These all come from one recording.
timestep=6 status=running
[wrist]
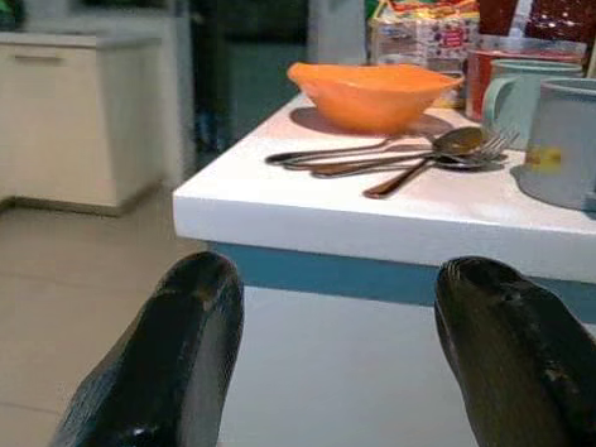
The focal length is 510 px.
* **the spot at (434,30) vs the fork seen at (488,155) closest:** fork seen at (488,155)
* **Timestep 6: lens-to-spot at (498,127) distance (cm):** 51
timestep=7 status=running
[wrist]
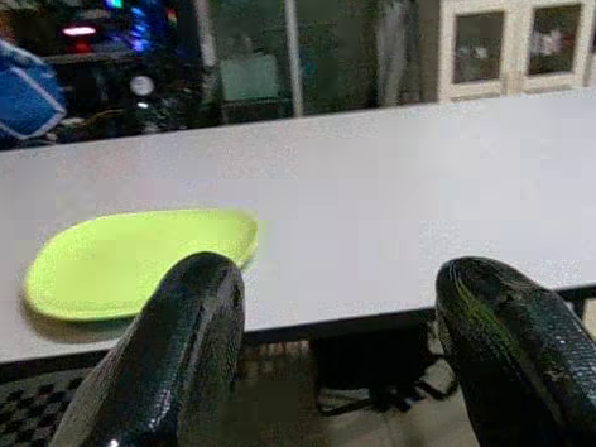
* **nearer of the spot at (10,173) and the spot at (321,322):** spot at (321,322)
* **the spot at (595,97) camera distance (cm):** 91
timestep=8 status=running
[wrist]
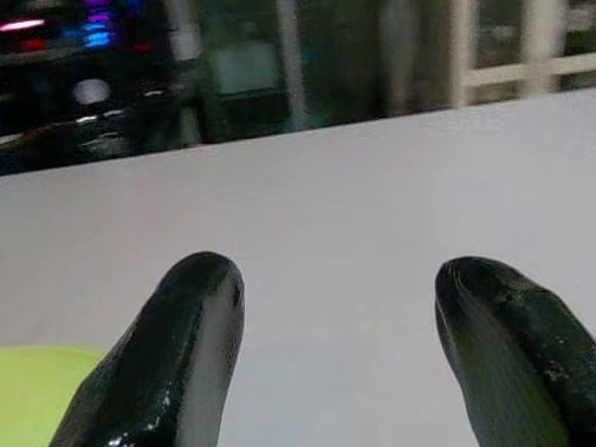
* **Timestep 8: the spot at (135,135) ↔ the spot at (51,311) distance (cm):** 67
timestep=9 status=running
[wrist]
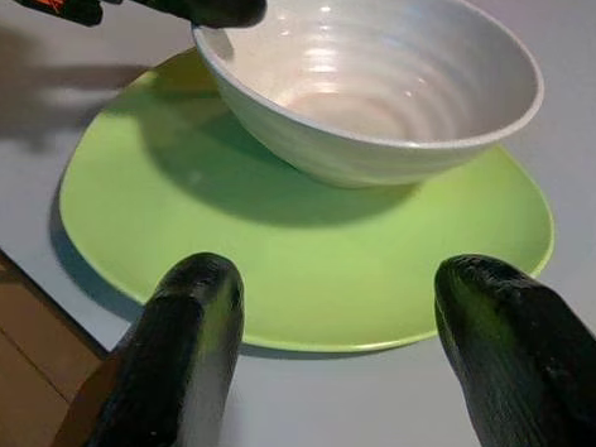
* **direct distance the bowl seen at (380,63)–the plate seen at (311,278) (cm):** 13
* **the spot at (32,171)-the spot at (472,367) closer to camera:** spot at (472,367)
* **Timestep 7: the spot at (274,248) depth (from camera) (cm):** 47
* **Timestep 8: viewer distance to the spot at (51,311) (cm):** 37
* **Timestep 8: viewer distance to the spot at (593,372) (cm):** 6
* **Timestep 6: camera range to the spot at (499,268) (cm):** 9
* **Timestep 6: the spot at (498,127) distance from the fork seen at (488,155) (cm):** 6
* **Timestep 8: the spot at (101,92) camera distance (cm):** 102
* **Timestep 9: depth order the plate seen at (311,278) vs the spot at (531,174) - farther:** spot at (531,174)
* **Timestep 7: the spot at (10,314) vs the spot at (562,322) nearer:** spot at (562,322)
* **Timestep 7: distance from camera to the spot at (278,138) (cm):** 86
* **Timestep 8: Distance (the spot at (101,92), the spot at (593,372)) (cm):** 108
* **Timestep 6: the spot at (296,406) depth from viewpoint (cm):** 46
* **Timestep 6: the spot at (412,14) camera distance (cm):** 71
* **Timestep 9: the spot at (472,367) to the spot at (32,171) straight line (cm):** 20
